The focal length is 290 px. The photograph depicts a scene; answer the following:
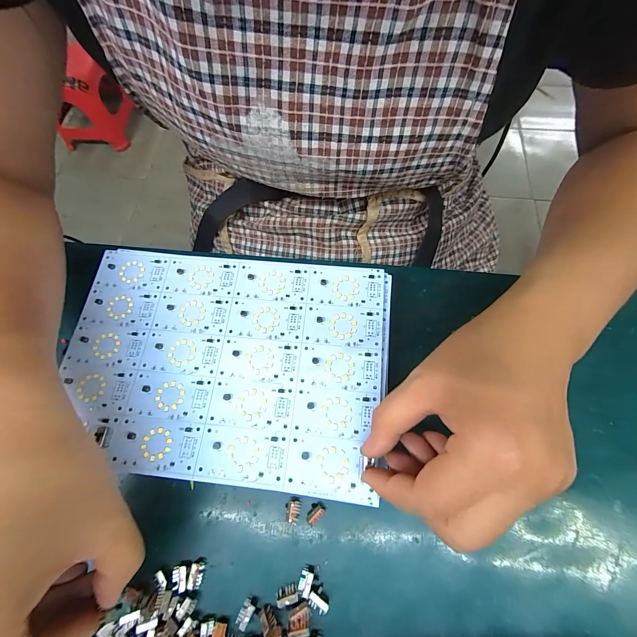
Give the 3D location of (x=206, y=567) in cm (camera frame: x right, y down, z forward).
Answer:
(-7.4, 16.4, 19.2)

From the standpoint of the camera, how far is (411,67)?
0.148 m

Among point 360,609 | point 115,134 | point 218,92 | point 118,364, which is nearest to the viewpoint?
point 218,92

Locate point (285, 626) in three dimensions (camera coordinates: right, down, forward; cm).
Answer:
(-2.0, 18.8, 17.8)

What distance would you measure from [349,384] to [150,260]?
19.5 centimetres

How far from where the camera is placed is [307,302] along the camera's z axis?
231mm

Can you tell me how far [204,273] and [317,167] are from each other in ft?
0.407

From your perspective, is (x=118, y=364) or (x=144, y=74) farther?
(x=118, y=364)

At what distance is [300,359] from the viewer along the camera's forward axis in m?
0.217

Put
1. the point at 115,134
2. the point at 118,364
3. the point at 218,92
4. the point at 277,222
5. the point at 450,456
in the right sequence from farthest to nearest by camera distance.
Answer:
the point at 115,134 > the point at 277,222 > the point at 118,364 > the point at 218,92 > the point at 450,456

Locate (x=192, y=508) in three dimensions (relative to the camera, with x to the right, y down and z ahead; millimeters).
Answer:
(-89, 134, 205)

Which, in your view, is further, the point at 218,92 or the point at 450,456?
the point at 218,92

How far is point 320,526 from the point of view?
199 millimetres

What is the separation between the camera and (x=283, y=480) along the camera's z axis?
0.189 m

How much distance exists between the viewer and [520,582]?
0.184m

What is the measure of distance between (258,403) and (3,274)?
0.182m

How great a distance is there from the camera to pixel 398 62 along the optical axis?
0.481 feet

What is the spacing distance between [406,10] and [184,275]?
213 mm

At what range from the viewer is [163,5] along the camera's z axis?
0.425 feet

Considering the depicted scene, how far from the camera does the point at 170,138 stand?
4.453 feet

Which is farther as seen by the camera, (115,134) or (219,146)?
(115,134)

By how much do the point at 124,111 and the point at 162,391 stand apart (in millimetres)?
1649

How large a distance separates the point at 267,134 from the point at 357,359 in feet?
0.513
